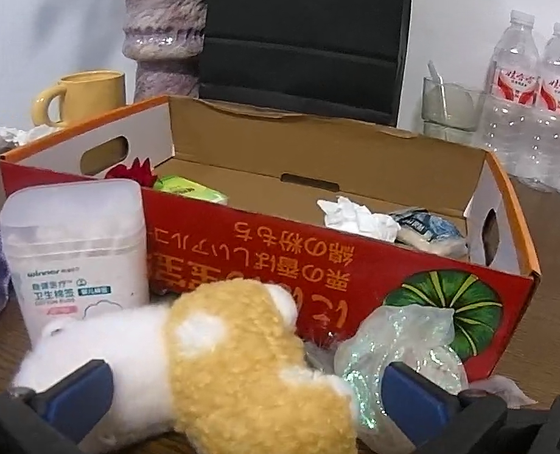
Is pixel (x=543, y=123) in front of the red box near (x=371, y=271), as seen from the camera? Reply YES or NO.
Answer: NO
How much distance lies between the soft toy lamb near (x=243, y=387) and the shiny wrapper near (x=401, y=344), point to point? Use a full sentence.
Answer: From the soft toy lamb near (x=243, y=387) to the shiny wrapper near (x=401, y=344) it is 63 mm.
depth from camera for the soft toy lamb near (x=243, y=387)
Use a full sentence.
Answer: The soft toy lamb near (x=243, y=387) is at a depth of 140 mm.
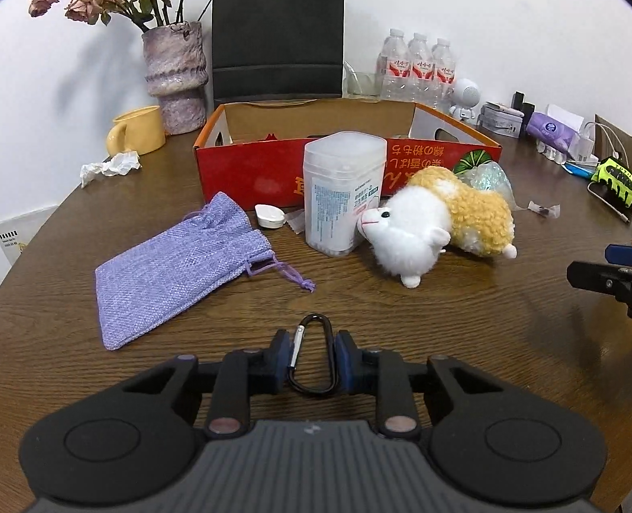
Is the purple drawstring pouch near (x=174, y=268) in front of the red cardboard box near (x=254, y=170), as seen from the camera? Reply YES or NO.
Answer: YES
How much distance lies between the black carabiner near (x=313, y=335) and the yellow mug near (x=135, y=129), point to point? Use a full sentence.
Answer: From the black carabiner near (x=313, y=335) to the yellow mug near (x=135, y=129) it is 487 mm.
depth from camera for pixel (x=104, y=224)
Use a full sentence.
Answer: Pixel (x=104, y=224) is at a depth of 282 mm.
